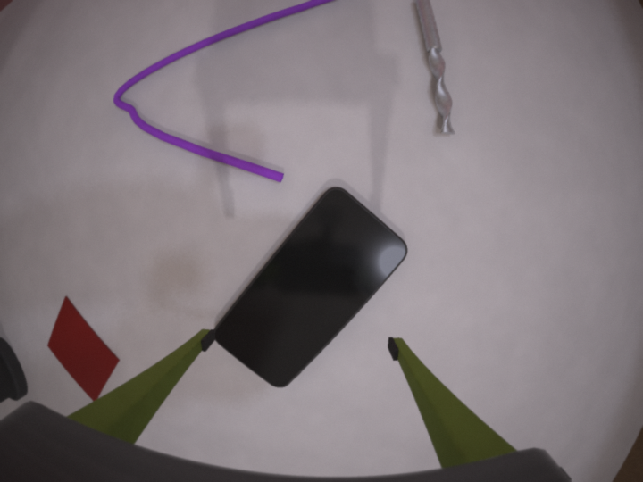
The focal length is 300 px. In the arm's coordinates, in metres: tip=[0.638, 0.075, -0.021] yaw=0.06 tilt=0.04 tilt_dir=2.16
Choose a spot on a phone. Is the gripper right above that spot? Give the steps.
Phone: pixel (310, 287)
Going straight down, the gripper lands at: (307, 308)
Error right in the picture ~ 0.001 m
Error up in the picture ~ 0.014 m
Picture right, in the arm's axes = (cos(yaw), sin(yaw)) = (cos(0.06), sin(0.06)) = (0.998, 0.060)
Picture up, in the arm's axes = (-sin(yaw), cos(yaw)) = (-0.060, 0.998)
Move = error right * picture right + error up * picture up = 0.001 * (0.998, 0.060) + 0.014 * (-0.060, 0.998) = (0.000, 0.014) m
Goal = tip + move = (0.638, 0.075) + (0.000, 0.014) = (0.638, 0.089) m
Distance to move = sqrt(0.000**2 + 0.014**2) = 0.014 m
Lined up (within 0.02 m)? 0.014 < 0.02, so yes
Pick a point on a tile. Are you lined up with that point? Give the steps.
Tile: pixel (81, 351)
Going straight down, the gripper lands at: (307, 308)
Error right in the picture ~ -0.223 m
Error up in the picture ~ -0.070 m
Picture right, in the arm's axes = (cos(yaw), sin(yaw)) = (cos(0.06), sin(0.06)) = (0.998, 0.060)
Picture up, in the arm's axes = (-sin(yaw), cos(yaw)) = (-0.060, 0.998)
Move = error right * picture right + error up * picture up = -0.223 * (0.998, 0.060) + (-0.070) * (-0.060, 0.998) = (-0.218, -0.083) m
Goal = tip + move = (0.638, 0.075) + (-0.218, -0.083) = (0.420, -0.008) m
Distance to move = sqrt((-0.218)**2 + (-0.083)**2) = 0.233 m
Lined up (within 0.02 m)? 0.233 >= 0.02, so no
